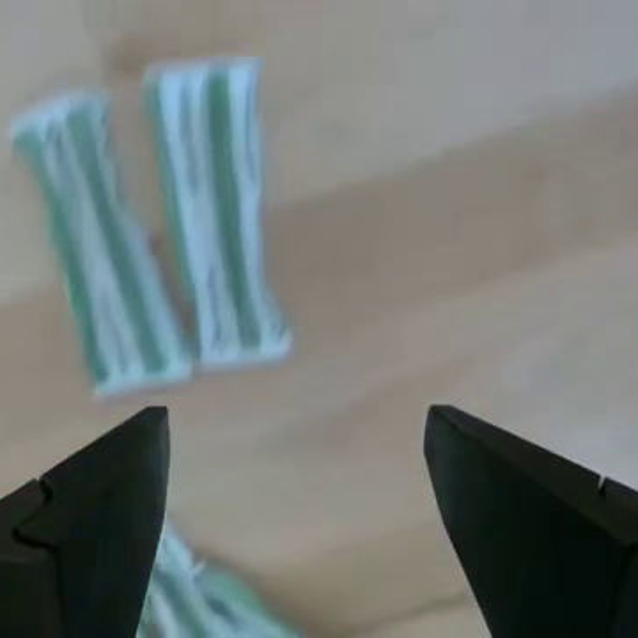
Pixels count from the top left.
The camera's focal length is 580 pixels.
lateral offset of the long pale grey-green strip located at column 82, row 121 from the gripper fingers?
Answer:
Something like 5.3 cm to the left.
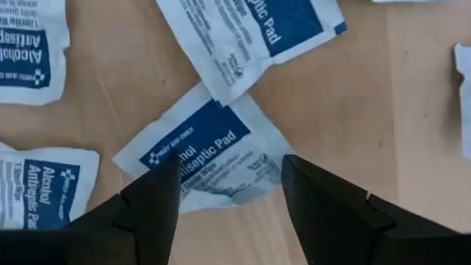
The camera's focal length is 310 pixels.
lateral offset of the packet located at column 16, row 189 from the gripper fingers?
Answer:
Something like 7.7 cm to the left.
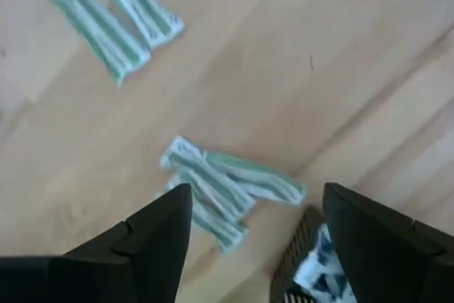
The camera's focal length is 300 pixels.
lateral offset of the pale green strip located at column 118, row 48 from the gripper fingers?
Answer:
Something like 9.1 cm to the left.
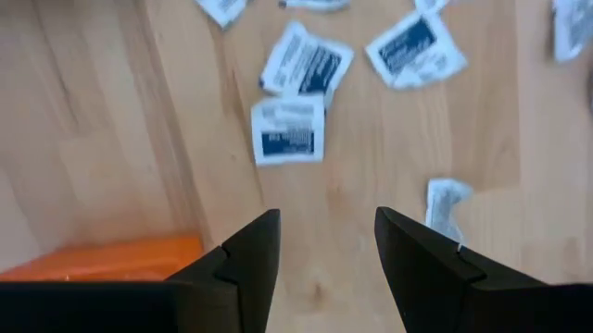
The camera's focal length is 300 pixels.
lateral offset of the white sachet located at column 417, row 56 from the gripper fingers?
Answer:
Something like 6.9 cm to the right.
